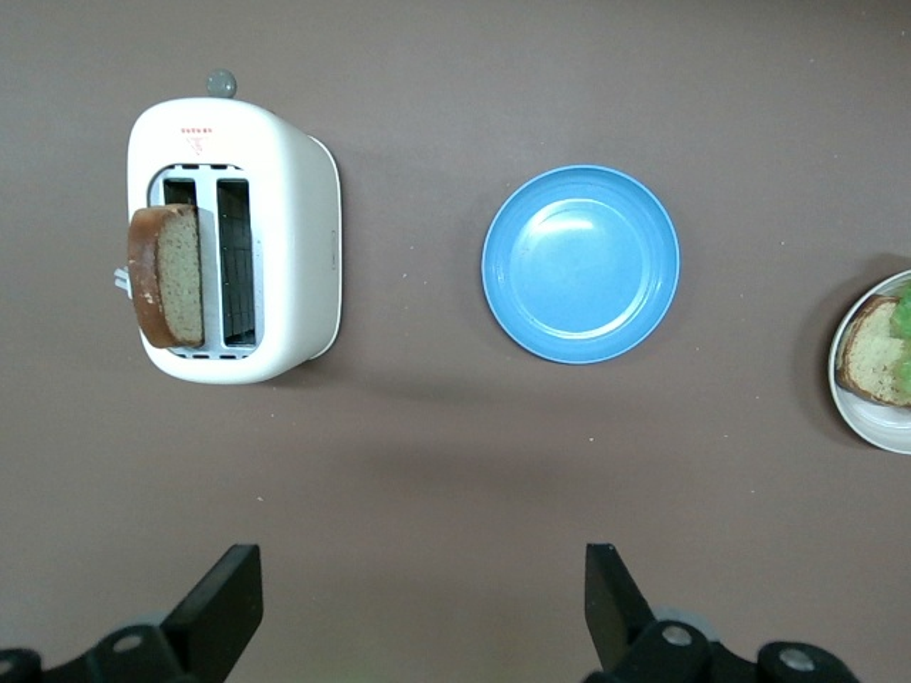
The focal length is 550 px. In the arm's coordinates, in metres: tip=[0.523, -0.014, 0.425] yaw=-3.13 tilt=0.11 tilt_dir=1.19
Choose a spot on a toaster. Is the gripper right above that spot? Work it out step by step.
Toaster: at (292, 256)
Spot straight below the gripper: (467, 331)
Gap right in the image ≈ -0.130 m
Gap up in the image ≈ 0.085 m
Image right, in the arm's axes = (cos(yaw), sin(yaw)) = (cos(-3.13), sin(-3.13)) = (-1.000, -0.012)
Image up, in the arm's axes = (-sin(yaw), cos(yaw)) = (0.012, -1.000)
Move = gap right * image right + gap up * image up = -0.130 * (-1.000, -0.012) + 0.085 * (0.012, -1.000) = (0.131, -0.083) m
Goal = tip + move = (0.523, -0.014) + (0.131, -0.083) = (0.654, -0.097) m
Length of the move = sqrt(0.131^2 + (-0.083)^2) = 0.155 m
Lined up (within 0.02 m)? 0.155 >= 0.02, so no
